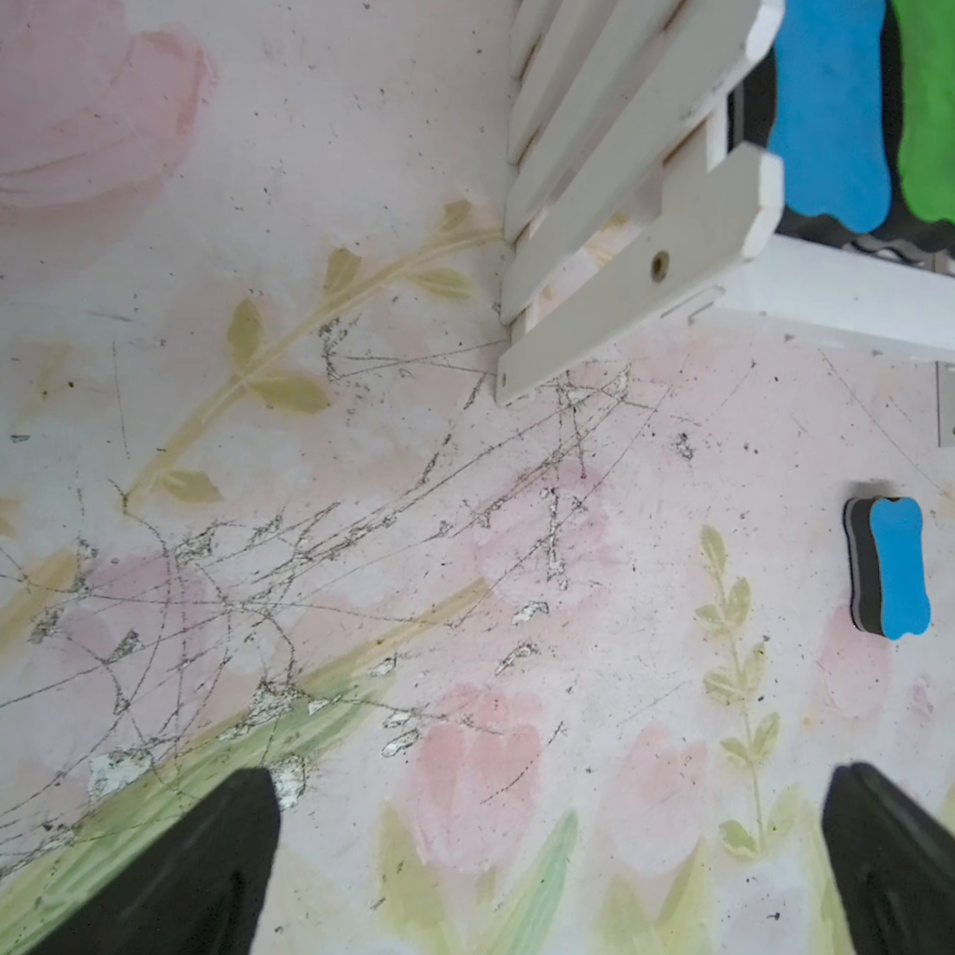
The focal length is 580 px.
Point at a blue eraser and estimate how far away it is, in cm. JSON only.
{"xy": [882, 521], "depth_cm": 31.8}
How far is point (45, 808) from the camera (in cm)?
19.9
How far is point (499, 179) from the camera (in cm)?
27.3
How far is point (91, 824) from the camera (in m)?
0.203
